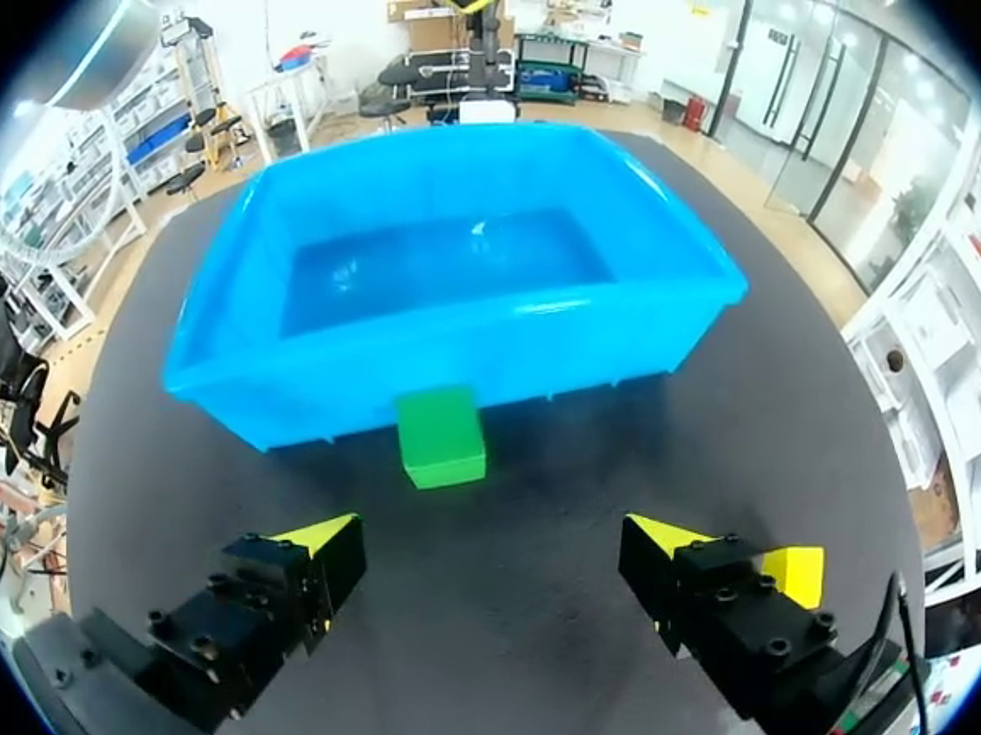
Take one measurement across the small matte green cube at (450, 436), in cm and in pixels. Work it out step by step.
Real span ≈ 3.0 cm
Opposite edges: (399, 445), (482, 431)
Span in the image = √((482 - 399)² + (445 - 431)²) = 84 px
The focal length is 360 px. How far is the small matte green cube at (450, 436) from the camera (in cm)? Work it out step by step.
Depth = focal length · real span / span in the image = 360 · 3.0 / 84 = 12.9 cm
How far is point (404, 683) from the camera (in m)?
0.10
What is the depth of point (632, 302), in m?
0.11
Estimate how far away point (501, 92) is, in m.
2.06
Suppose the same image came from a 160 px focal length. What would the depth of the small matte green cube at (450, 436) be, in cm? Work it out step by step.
Depth = focal length · real span / span in the image = 160 · 3.0 / 84 = 5.7 cm
